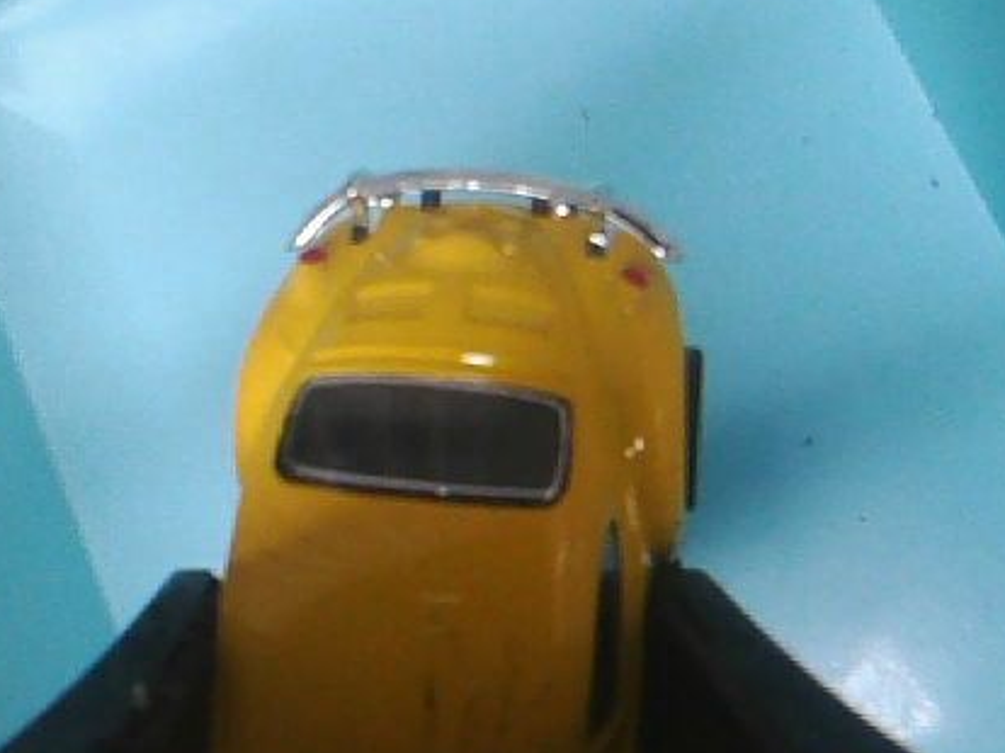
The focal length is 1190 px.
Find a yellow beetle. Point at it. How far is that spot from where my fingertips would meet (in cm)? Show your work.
Where the fingertips would meet: pixel (431, 719), depth ~ 11.6 cm
Yellow beetle: pixel (435, 647), depth ~ 9.4 cm
Forward = object depth - fingertip depth = 9.4 - 11.6 = -2.2 cm
Right of the fingertips ~ 0.0 cm
Down from the fingertips ~ -1.2 cm
Total distance = sqrt(forward**2 + right**2 + down**2) = sqrt((-2.2)**2 + 0.0**2 + (-1.2)**2) = 2.5 cm
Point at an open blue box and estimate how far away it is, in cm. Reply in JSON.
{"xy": [918, 331], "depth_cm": 25.9}
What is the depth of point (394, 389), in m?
0.099
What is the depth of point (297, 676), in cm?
9.5
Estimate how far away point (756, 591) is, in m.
0.260
